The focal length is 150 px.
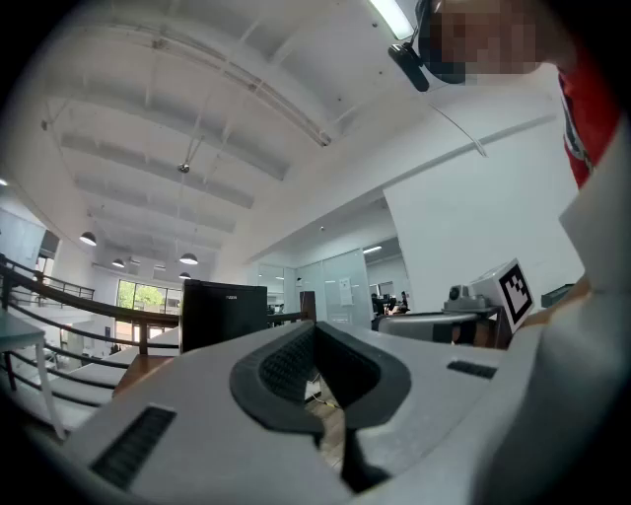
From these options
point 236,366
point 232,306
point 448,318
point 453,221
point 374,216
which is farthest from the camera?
point 374,216

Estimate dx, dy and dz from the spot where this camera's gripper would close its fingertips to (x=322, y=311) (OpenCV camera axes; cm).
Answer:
(19.9, 158.3, 370.0)

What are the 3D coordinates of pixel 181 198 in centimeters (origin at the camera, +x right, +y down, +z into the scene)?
(-335.3, -129.8, 289.2)

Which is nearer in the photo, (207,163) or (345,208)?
(345,208)

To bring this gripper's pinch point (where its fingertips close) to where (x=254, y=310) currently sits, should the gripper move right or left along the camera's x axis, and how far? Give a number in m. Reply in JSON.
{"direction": "left", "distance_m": 0.312}

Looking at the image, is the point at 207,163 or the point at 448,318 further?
the point at 207,163

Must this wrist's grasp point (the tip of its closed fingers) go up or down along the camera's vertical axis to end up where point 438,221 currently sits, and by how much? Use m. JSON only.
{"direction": "up", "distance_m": 0.294}

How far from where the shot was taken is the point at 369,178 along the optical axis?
59.72 inches

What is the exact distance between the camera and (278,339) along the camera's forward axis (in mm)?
75

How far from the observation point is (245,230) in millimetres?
3672

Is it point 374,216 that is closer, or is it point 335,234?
point 374,216

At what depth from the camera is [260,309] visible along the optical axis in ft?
2.35

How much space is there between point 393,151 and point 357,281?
8.877ft

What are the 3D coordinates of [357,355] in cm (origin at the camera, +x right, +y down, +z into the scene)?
(2.0, 5.1, 6.1)

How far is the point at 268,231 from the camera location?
2795 millimetres

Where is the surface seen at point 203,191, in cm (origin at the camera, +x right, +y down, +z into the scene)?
(-263.0, -138.0, 289.6)

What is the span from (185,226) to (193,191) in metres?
1.51

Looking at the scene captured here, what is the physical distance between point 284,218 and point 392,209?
5.771 feet

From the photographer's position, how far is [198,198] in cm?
309.2

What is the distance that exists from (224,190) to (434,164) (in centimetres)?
400.0

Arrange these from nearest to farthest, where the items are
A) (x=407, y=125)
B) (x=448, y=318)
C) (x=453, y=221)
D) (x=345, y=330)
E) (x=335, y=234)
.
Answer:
(x=345, y=330) < (x=448, y=318) < (x=453, y=221) < (x=407, y=125) < (x=335, y=234)

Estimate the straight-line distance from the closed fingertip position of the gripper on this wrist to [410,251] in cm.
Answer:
131.4

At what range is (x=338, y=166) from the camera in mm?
1872

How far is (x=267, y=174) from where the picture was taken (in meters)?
2.64

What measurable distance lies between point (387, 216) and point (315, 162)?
6.633 feet

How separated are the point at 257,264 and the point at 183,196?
2653 millimetres

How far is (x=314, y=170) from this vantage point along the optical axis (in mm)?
2221
